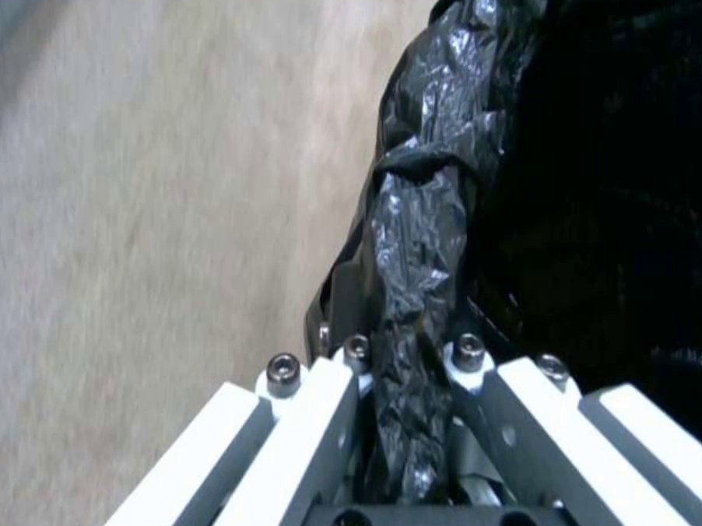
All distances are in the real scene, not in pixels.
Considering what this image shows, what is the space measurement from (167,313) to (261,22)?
1.201ft

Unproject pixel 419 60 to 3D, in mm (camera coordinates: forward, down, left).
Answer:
(136, -55, -25)

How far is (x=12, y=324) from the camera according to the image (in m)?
0.354

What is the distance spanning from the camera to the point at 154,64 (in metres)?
0.500

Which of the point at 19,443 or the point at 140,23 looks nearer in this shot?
the point at 19,443

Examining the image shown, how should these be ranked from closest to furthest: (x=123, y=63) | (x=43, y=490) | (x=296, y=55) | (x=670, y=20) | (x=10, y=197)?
(x=670, y=20) < (x=43, y=490) < (x=10, y=197) < (x=123, y=63) < (x=296, y=55)

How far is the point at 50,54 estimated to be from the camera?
0.464m

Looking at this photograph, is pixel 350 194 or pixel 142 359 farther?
pixel 350 194

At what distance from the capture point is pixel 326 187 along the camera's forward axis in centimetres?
50.0

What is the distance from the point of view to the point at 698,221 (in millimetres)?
179

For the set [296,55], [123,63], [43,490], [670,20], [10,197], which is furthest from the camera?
[296,55]

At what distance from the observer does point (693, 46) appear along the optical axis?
0.154m

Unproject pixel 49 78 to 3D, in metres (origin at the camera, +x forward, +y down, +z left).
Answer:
(0.452, -0.165, 0.360)

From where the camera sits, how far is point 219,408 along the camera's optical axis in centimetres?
8.2

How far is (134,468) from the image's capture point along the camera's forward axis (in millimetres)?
341

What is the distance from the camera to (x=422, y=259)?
0.344ft

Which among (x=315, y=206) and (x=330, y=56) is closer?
(x=315, y=206)

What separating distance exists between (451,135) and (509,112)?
25 millimetres

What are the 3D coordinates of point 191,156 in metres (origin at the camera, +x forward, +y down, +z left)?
(0.465, -0.098, 0.194)

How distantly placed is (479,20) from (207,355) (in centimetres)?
34.7

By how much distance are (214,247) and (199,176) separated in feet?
0.249

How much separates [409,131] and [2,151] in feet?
1.594

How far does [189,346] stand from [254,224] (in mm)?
128
